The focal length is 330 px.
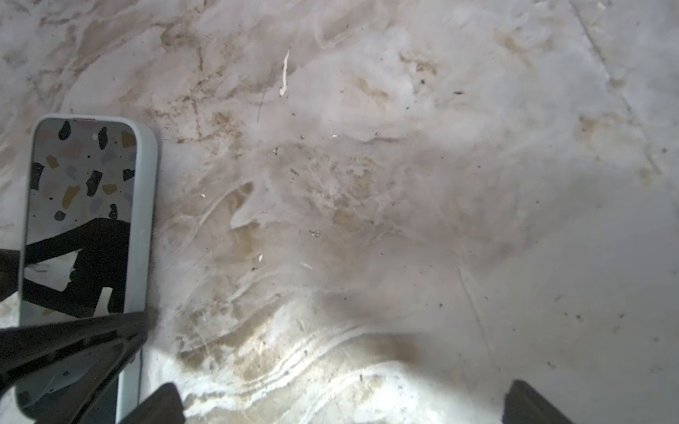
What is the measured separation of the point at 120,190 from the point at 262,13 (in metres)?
0.10

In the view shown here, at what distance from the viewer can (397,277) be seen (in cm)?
13.1

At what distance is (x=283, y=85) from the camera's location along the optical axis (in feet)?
0.48

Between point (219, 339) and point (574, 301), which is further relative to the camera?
point (219, 339)

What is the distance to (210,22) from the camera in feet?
0.52

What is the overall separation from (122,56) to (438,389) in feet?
0.69

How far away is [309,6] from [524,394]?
0.501 ft

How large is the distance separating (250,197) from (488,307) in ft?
0.35

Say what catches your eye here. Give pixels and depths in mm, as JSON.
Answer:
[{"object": "phone", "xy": [84, 204], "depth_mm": 164}]

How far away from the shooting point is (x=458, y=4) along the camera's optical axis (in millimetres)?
125

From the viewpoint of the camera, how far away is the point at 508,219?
119 mm

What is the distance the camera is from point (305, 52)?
0.14 meters

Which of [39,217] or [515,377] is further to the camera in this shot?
[39,217]

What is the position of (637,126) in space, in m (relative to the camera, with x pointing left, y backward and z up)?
(-0.100, -0.109, 0.027)

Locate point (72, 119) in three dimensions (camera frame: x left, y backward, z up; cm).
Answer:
(13.2, -16.6, 4.3)

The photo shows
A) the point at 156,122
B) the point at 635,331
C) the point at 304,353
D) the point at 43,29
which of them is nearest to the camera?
the point at 635,331

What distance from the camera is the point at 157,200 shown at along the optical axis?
0.543 ft

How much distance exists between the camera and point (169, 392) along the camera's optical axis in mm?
89
